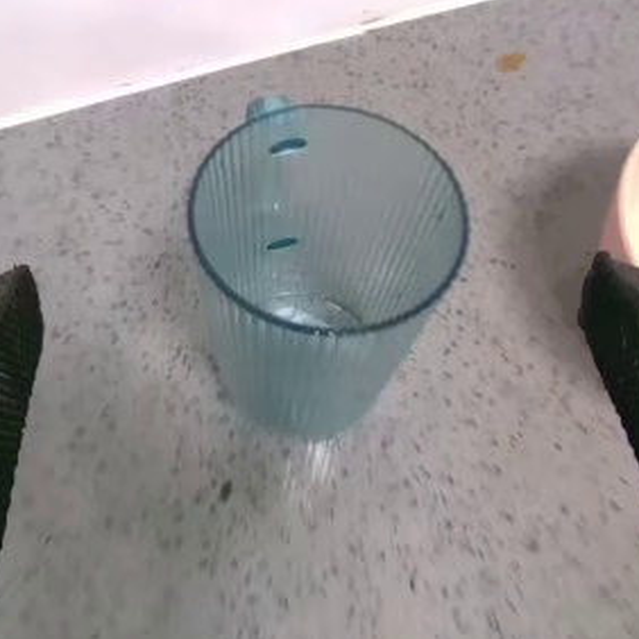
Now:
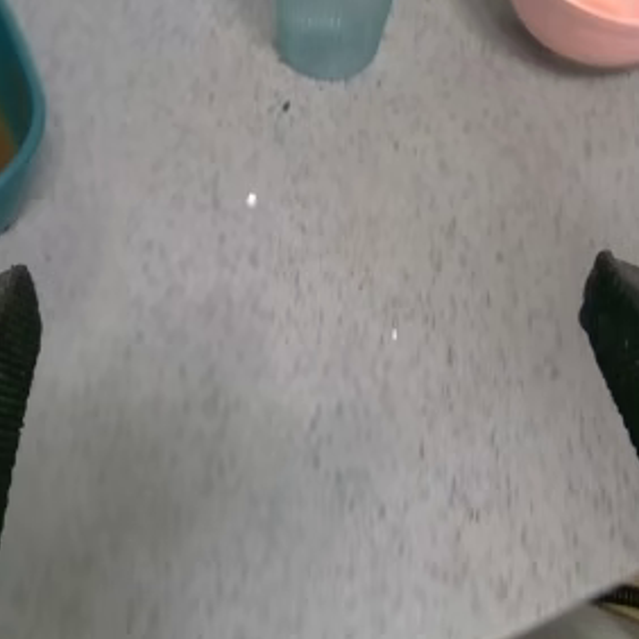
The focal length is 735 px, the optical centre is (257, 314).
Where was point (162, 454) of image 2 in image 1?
out of view
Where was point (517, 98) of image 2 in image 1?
[615, 471]
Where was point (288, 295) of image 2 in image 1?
out of view
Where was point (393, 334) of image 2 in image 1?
out of view
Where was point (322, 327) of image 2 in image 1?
out of view
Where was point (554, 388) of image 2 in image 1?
out of view
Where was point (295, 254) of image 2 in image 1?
out of view
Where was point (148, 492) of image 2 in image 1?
out of view
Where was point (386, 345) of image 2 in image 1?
out of view
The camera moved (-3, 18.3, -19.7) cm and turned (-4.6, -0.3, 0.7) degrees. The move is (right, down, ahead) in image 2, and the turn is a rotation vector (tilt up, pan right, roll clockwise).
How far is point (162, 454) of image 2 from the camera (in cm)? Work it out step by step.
Match in image 1: out of view, so can't triangulate
Depth ≈ 39.0 cm
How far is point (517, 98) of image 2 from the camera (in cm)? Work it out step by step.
Match in image 1: (615, 471)
Lens distortion: small
With the camera's turn undone = (615, 471) rotated by (4.6, 0.3, -0.7) degrees = (616, 406)
Parallax in y = 406 - 98 = 308 px
Pixels from centre = 406 - 314 = 92 px
Depth = (focal length × move down - pixels from centre × move ahead) / parallax = (735 × 18.3 - 92 × (-19.7)) / 308 = (13450.5 - (-1812.4)) / 308 = 15262.9 / 308 = 49.6 cm
